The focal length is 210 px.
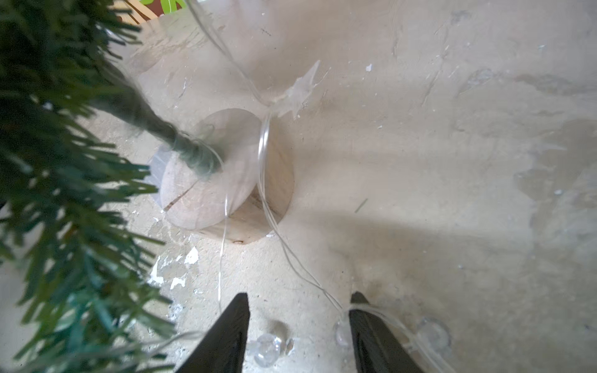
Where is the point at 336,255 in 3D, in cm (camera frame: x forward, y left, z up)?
(14.7, -2.7, -4.5)

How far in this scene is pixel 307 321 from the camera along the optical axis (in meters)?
0.137

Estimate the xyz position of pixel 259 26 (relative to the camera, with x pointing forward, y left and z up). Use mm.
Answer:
(303, 55, 216)

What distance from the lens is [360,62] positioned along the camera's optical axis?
208 mm

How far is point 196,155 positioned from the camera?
13.2cm

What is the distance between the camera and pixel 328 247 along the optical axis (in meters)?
0.151

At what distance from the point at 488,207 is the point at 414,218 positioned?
0.041 meters

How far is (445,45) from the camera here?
0.181 meters

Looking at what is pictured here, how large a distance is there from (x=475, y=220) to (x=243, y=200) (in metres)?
0.141

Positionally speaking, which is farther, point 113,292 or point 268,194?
point 268,194

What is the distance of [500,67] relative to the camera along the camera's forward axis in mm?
157

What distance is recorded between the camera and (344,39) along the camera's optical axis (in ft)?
0.751

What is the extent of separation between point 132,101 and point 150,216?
0.561 feet

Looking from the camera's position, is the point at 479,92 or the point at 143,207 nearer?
the point at 479,92

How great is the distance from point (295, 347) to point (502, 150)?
179 millimetres

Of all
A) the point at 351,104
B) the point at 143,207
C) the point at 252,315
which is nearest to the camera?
the point at 252,315

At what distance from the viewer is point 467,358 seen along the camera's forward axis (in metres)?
0.106

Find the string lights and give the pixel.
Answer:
(263, 147)
